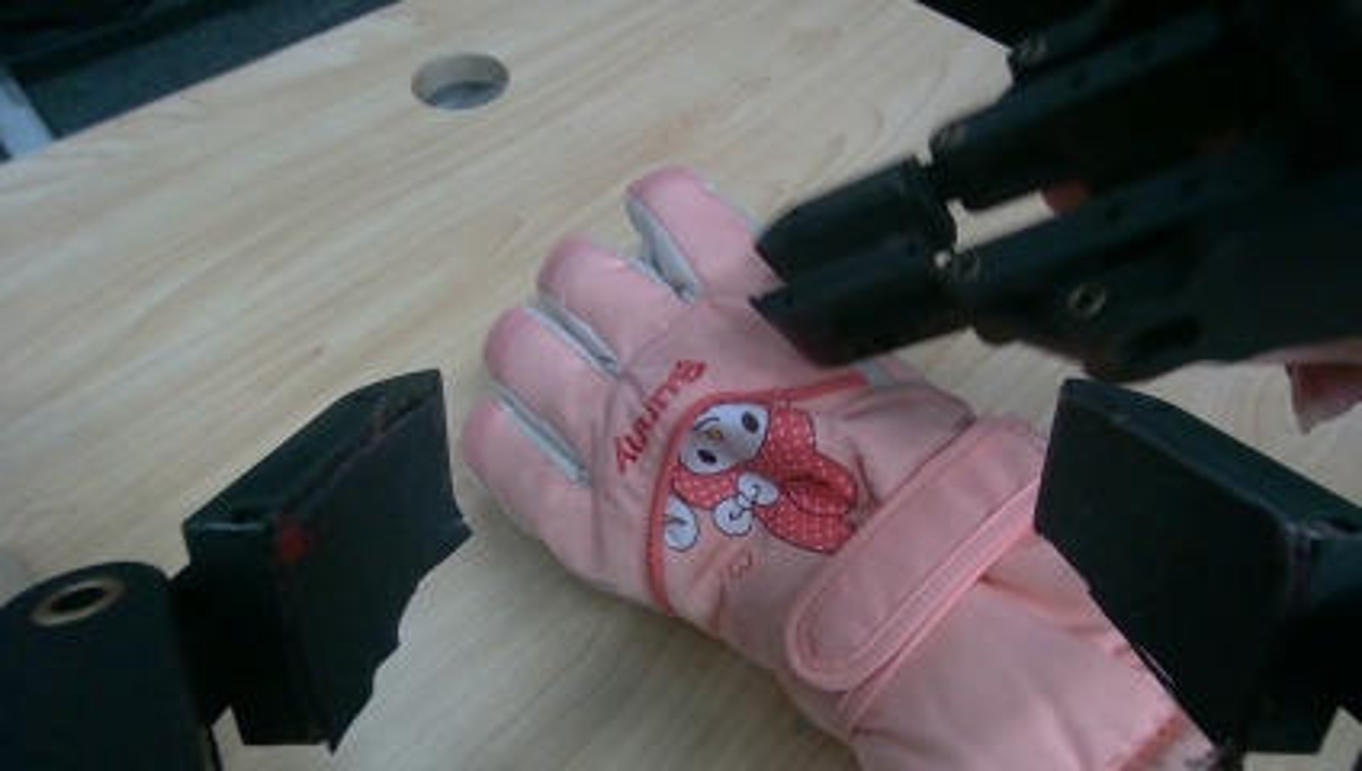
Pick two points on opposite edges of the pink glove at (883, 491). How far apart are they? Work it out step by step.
Real size ≈ 7.5 cm
Edge pixels: (756, 660), (954, 398)
Apparent size = √((954 - 756)² + (660 - 398)²) = 328 px
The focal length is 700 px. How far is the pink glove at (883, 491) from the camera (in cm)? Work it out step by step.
Distance = focal length × real size / apparent size = 700 × 7.5 / 328 = 16.0 cm
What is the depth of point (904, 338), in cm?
14.4
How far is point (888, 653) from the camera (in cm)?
13.5
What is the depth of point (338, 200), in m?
0.312
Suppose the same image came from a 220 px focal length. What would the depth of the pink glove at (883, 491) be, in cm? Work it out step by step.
Distance = focal length × real size / apparent size = 220 × 7.5 / 328 = 5.0 cm
